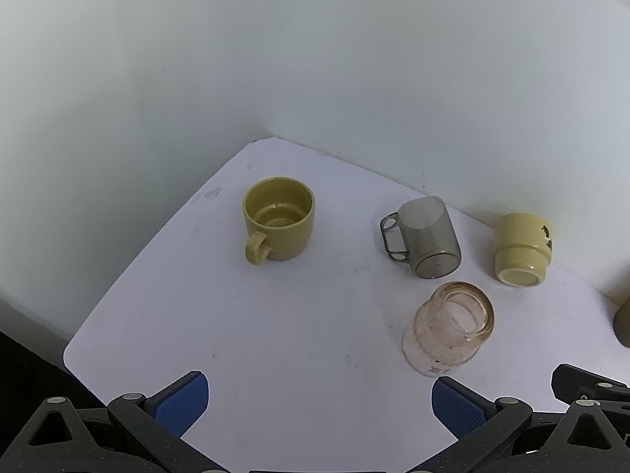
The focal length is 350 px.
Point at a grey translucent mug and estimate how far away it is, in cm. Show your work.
Location: (425, 238)
Edge pixels: (407, 202), (432, 279)
Span in pixels = √((432 - 407)² + (279 - 202)²) = 81 px
True span ≈ 10.5 cm
Distance from the camera = focal length · true span / span in pixels = 350 · 10.5 / 81 = 45.4 cm
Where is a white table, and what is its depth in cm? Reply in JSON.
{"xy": [283, 338], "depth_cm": 39.9}
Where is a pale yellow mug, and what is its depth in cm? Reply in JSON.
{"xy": [519, 247], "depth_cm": 40.4}
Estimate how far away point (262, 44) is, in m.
0.436
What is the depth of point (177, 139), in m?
0.702
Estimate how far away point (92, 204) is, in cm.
70.2
